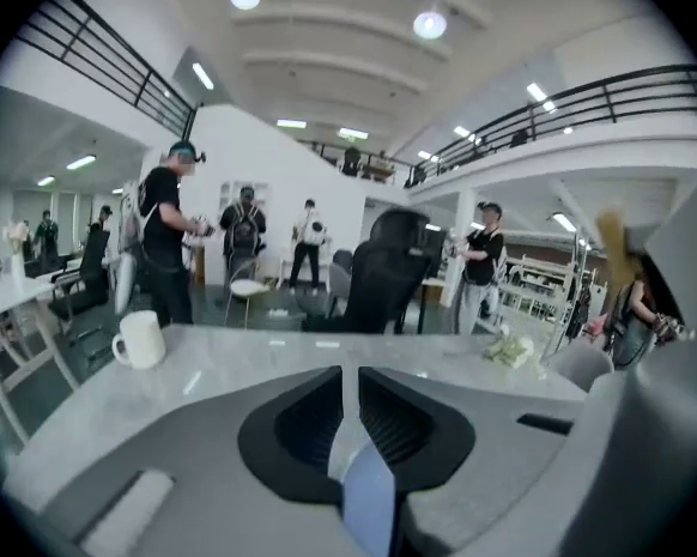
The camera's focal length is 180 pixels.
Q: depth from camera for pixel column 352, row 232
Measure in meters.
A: 3.480 m
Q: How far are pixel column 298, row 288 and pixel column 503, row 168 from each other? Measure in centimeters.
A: 401.4 cm
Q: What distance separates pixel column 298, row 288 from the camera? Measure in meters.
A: 3.239 m
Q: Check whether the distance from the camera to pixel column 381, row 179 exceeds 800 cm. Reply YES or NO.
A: NO
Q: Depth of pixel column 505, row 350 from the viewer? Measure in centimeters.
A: 41.5 cm
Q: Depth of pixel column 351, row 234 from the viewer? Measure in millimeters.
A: 3477 mm
